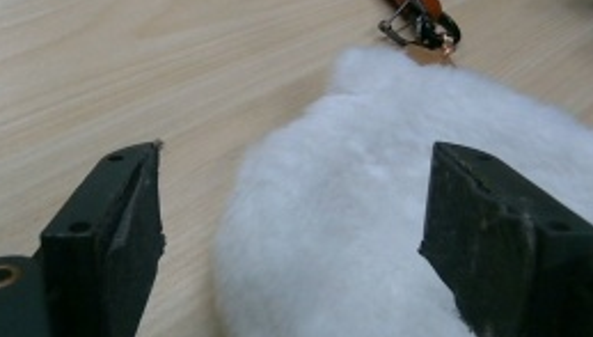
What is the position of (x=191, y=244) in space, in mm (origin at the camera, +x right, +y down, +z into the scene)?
(-33, 24, 155)

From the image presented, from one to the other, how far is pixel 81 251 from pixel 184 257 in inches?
3.51

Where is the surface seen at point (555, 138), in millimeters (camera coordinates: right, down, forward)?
(88, -10, 176)

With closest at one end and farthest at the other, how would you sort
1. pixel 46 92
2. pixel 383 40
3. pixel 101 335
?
pixel 101 335 < pixel 46 92 < pixel 383 40

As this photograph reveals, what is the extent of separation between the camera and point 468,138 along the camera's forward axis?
0.551 feet

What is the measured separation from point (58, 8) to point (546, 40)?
0.243m

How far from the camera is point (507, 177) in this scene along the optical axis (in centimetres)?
8.6

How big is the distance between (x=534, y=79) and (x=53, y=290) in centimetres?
24.3

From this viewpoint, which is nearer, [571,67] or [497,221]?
[497,221]

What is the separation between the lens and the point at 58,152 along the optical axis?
0.524ft

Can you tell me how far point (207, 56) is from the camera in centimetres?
20.1

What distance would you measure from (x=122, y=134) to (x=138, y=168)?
0.296ft

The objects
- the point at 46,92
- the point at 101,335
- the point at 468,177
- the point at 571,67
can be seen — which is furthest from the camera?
the point at 571,67

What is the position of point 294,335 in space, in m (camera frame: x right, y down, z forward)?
(-0.001, 0.042, 0.127)

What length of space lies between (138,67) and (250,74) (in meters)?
0.045

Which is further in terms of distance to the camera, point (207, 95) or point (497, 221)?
point (207, 95)

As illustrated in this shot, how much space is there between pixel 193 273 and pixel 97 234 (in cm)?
8.7

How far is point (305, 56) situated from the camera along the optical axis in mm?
216

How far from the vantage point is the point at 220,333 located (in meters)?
0.144

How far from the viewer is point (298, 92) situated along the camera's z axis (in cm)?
20.3

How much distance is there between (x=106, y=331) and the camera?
68 millimetres

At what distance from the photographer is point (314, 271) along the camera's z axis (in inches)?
5.21

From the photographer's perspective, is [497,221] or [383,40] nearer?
[497,221]
